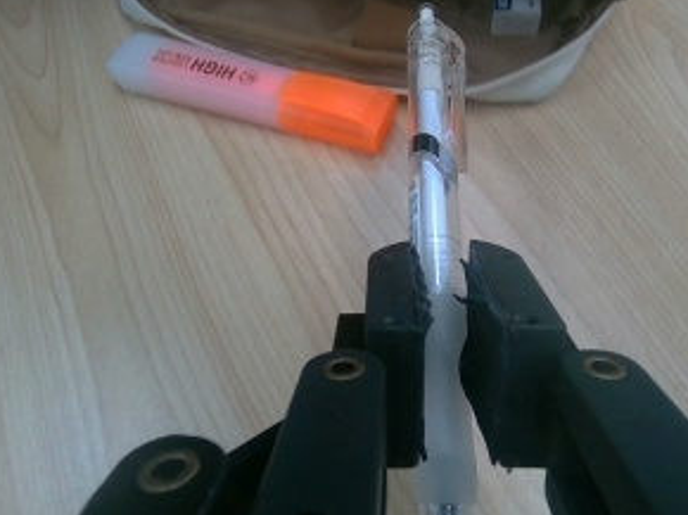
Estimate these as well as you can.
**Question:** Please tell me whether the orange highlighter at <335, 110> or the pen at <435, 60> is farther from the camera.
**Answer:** My answer is the orange highlighter.

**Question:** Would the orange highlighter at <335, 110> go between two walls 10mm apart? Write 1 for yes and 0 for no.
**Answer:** 0

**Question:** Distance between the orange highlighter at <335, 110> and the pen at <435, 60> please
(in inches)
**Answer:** I'd say 2.5in.

